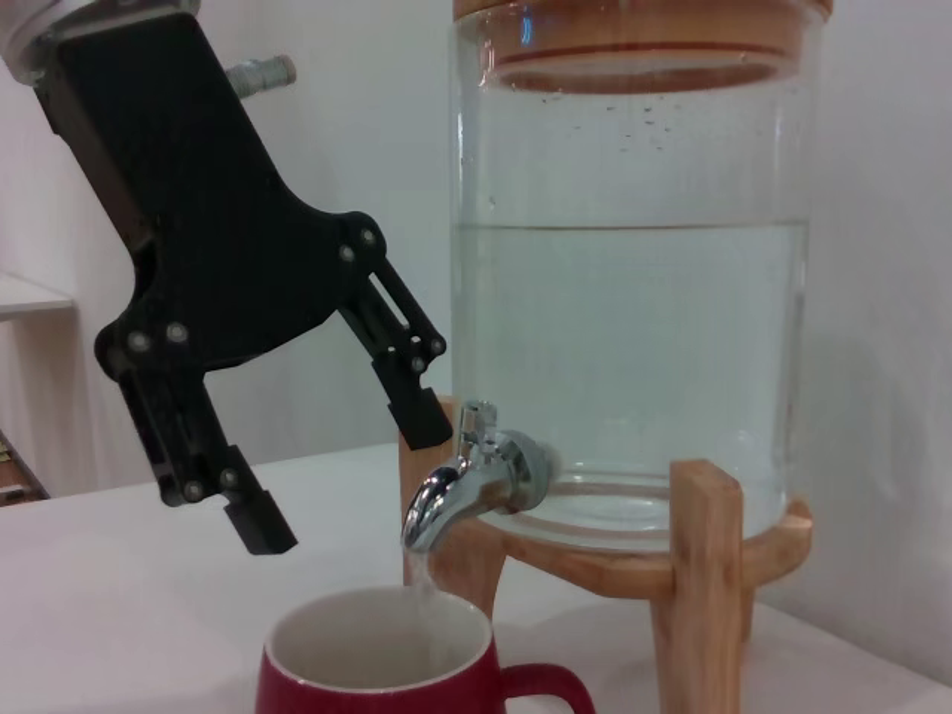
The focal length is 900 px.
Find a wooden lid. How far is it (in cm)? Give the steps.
Position in the image: (543, 45)
Endpoints: (481, 46), (801, 46)
Span in the image = 801 − 481 = 320 px
Actual span ≈ 12.4 cm
Distance = focal length × actual span ÷ span in the image = 900 × 12.4 ÷ 320 = 34.9 cm
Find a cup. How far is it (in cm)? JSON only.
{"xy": [378, 650], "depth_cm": 37.8}
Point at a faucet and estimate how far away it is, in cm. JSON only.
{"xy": [500, 472], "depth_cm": 36.7}
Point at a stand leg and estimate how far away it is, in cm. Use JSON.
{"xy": [699, 625], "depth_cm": 33.6}
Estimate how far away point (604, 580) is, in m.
0.361
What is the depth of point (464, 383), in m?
0.397
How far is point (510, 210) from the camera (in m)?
0.363
